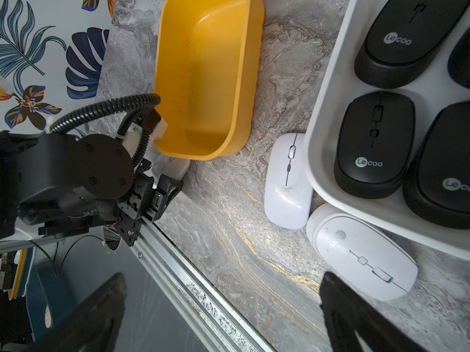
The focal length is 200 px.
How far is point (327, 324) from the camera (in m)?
0.090
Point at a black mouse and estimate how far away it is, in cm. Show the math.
Position in the image: (413, 25)
Edge pixels: (378, 15), (436, 53)
Size in the image = sqrt((436 - 378)^2 + (53 - 15)^2) = 69 px
Physical size ≈ 5.9 cm
Depth = focal length * physical size / size in the image = 200 * 5.9 / 69 = 17.1 cm
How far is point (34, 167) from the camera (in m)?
0.154
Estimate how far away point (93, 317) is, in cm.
7.0
